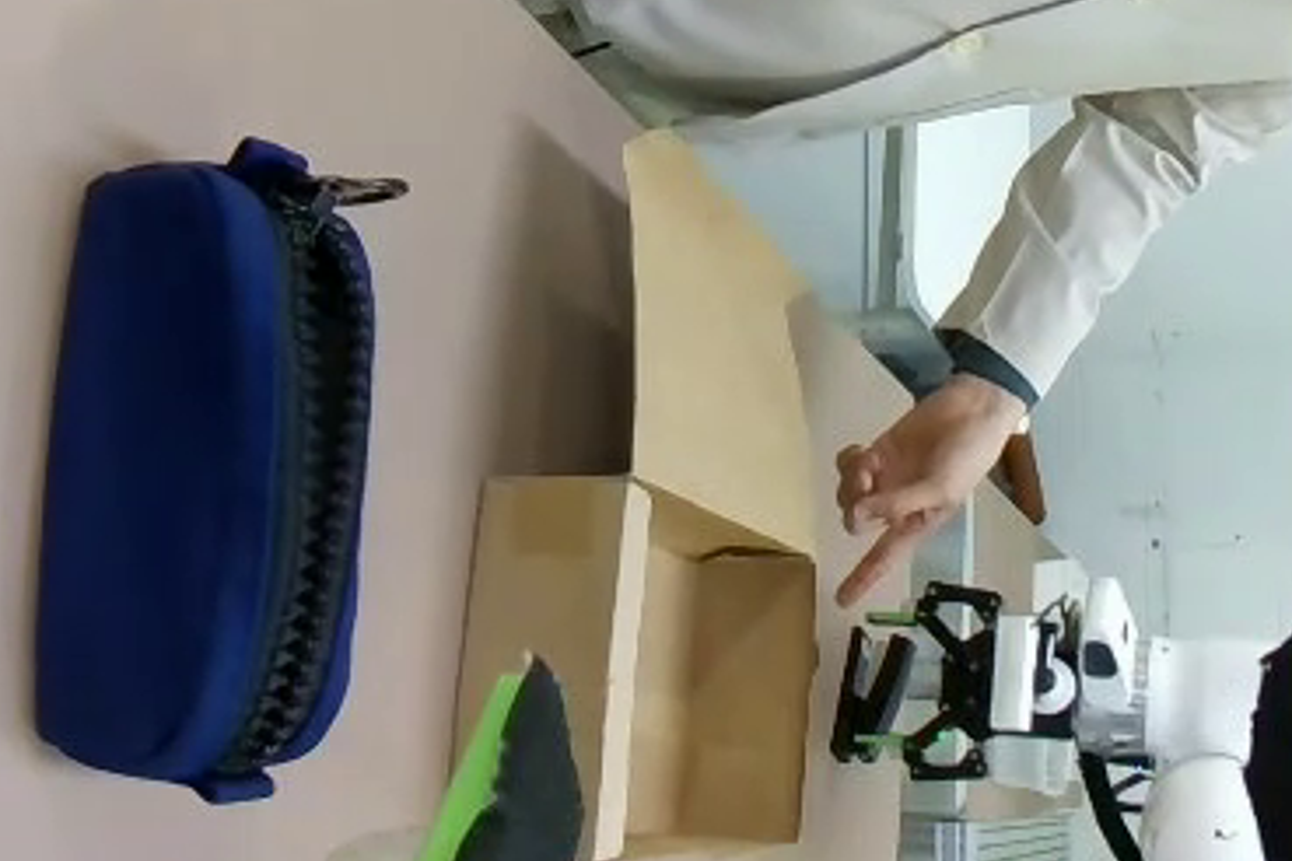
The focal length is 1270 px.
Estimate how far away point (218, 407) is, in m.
0.365
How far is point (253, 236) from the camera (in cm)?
37.9
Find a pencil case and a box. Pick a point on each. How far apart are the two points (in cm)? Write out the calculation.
Pencil case: at (215, 369), depth ≈ 36.7 cm
Box: at (681, 687), depth ≈ 77.9 cm
Offset across the image ≈ 24.4 cm
Depth offset = 77.9 - 36.7 = 41.2 cm
Distance = sqrt(offset across the image^2 + depth offset^2) = sqrt(24.4^2 + 41.2^2) = 47.9 cm
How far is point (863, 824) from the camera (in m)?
1.057
